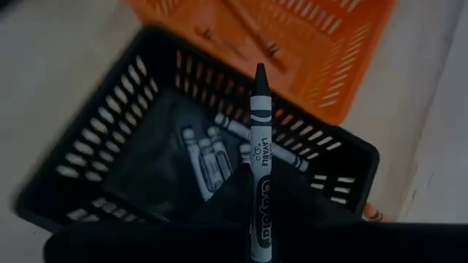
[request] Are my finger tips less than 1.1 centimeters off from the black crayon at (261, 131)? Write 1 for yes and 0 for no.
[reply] 0
